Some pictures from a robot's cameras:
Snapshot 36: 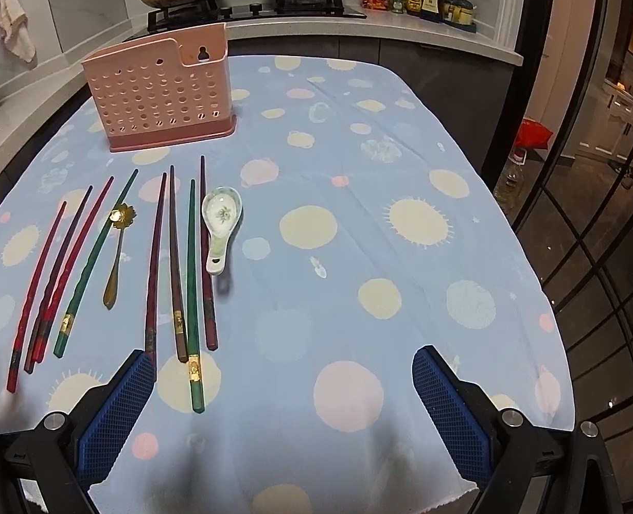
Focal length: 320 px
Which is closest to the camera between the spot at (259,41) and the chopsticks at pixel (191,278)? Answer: chopsticks at pixel (191,278)
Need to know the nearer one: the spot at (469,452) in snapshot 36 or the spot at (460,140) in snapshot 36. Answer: spot at (469,452) in snapshot 36
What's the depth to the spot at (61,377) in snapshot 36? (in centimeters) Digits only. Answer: 17.4
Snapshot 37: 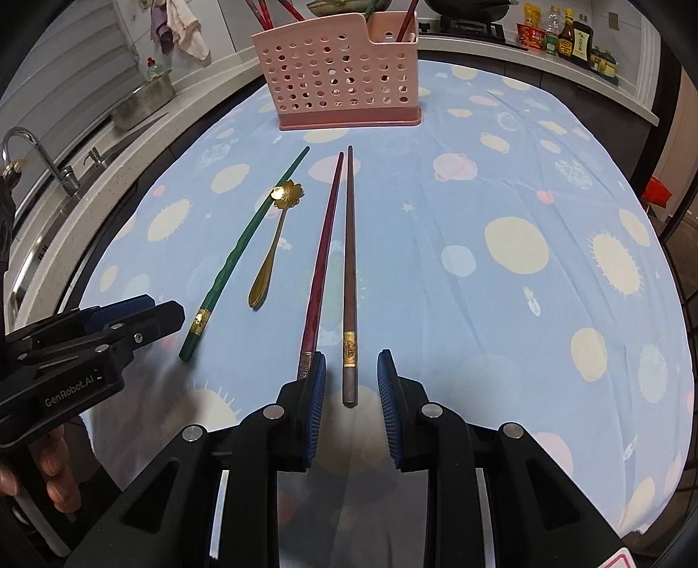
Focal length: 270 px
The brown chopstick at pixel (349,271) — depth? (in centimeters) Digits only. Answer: 17.1
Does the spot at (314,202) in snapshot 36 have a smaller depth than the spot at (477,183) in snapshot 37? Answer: nope
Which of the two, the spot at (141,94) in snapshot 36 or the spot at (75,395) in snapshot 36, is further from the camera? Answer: spot at (141,94) in snapshot 36
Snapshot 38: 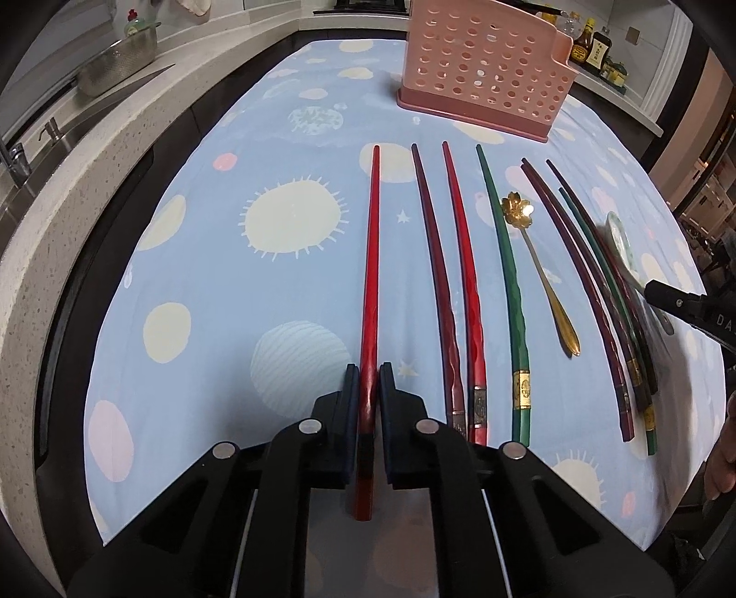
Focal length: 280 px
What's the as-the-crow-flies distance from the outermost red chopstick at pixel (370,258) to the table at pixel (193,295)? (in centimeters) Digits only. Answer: 10.3
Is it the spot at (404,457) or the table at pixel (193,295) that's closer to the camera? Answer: spot at (404,457)
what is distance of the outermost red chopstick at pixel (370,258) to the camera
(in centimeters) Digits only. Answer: 15.4
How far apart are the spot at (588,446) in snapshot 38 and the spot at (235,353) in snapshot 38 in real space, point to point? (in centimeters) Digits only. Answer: 19.8
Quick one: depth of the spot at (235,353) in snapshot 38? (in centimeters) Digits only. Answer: 12.5
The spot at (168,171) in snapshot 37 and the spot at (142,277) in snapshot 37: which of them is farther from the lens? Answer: spot at (168,171) in snapshot 37
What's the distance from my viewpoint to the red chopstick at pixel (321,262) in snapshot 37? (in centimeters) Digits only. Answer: 17.7
